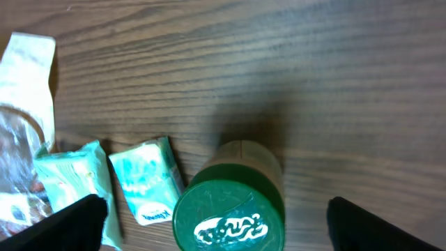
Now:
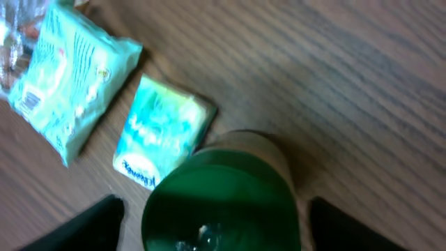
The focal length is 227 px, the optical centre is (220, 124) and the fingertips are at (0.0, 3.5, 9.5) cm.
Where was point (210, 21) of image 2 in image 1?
[122, 91]
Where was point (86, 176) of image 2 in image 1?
[140, 247]
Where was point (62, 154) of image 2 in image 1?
[110, 244]
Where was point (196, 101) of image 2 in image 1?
[148, 144]
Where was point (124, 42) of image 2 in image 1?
[85, 147]
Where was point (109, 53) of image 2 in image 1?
[82, 160]
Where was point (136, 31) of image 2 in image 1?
[91, 134]
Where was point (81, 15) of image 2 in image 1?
[53, 153]
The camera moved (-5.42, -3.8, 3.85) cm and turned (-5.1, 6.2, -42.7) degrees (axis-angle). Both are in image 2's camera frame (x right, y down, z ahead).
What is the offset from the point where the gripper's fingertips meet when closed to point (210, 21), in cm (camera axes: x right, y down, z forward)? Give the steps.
In image 1: (122, 91)
Lens distortion: small
Corrected for the turn = (122, 91) rotated by (5.1, -6.2, 42.7) degrees = (151, -2)
Shift in x = 151 − 210 = -59 px
Pixels from centre = 151 − 220 = -69 px
Depth = (focal length × move right − pixels from centre × move ahead) ÷ shift = (227 × (-5.42) − (-69) × 3.85) ÷ (-59) = (-1230.34 − (-265.65)) ÷ (-59) = -964.69 ÷ (-59) = 16.4 cm
Right of the camera = (x − centre x) × depth ÷ focal length = (210 − 220) × 16.4 ÷ 227 = -0.7 cm
Down from the camera = (y − centre y) × depth ÷ focal length = (21 − 124) × 16.4 ÷ 227 = -7.4 cm
From the fingertips = (right, down, depth) − fingertips = (-0.7, -7.4, 16.4) − (0.0, 3.5, 9.5) = (-0.7, -10.9, 6.9) cm
Between the fingers? no
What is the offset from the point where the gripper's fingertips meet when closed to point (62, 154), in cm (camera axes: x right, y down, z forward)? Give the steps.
In image 1: (110, 244)
Lens distortion: small
Corrected for the turn = (110, 244) rotated by (5.1, -6.2, 42.7) degrees = (34, 110)
Shift in y = 110 − 154 = -44 px
Pixels from centre = 110 − 124 = -14 px
Depth = (focal length × move down − pixels from centre × move ahead) ÷ shift = (227 × (-3.8) − (-14) × 3.85) ÷ (-44) = (-862.6 − (-53.9)) ÷ (-44) = -808.7 ÷ (-44) = 18.4 cm
Right of the camera ≈ -13.0 cm
Down from the camera ≈ 2.5 cm
From the fingertips = (right, down, depth) − fingertips = (-13.0, 2.5, 18.4) − (0.0, 3.5, 9.5) = (-13.0, -1.0, 8.9) cm
Between the fingers? no
